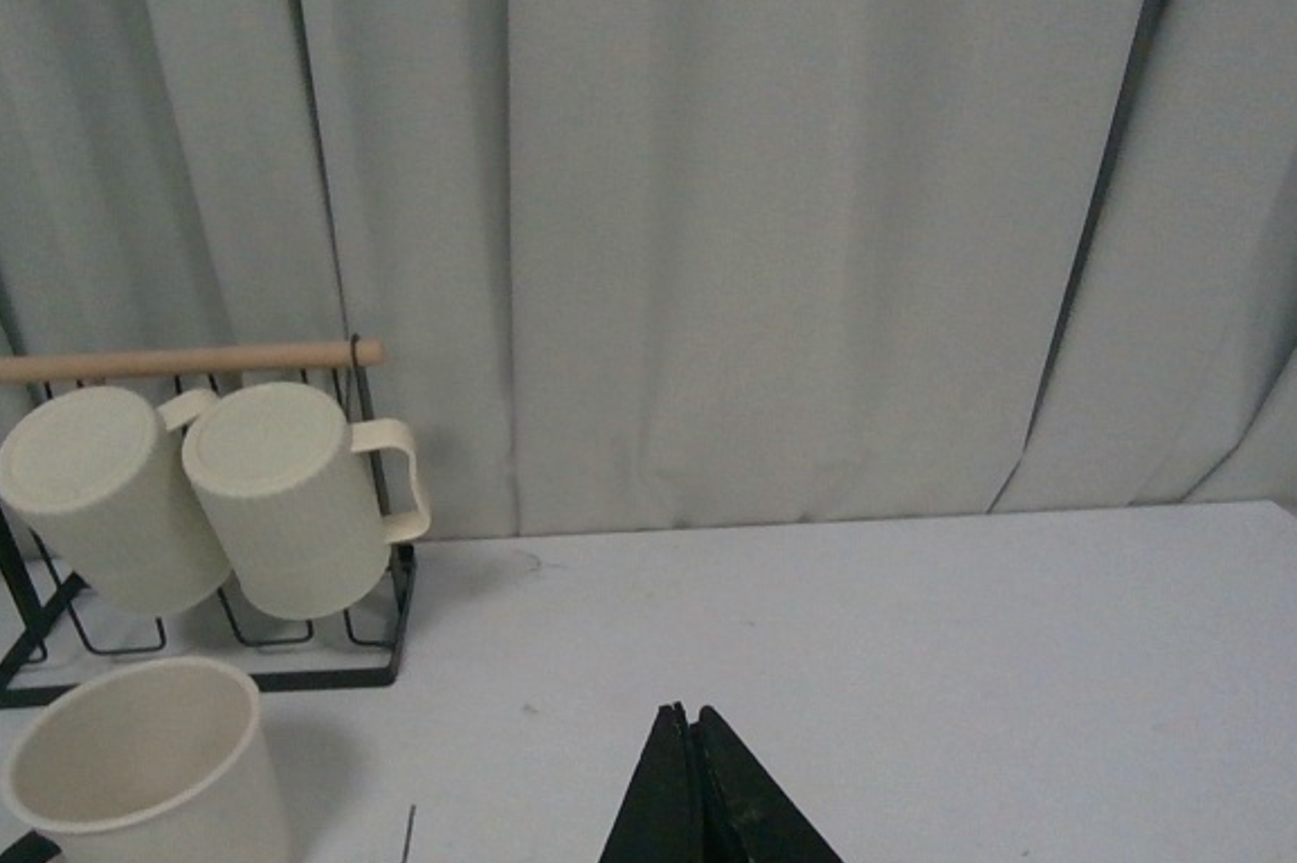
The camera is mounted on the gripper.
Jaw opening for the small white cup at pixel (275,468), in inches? Around 3.9 inches across.
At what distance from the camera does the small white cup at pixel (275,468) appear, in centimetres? About 39.6 centimetres from the camera.
